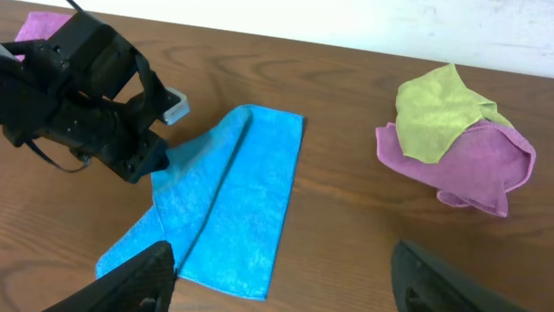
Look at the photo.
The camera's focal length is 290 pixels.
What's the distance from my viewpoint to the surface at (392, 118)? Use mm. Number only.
515
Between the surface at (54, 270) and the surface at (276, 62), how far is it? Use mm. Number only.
504
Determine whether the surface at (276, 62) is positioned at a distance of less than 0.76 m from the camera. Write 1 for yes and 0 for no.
1
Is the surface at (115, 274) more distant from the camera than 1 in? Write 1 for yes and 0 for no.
1
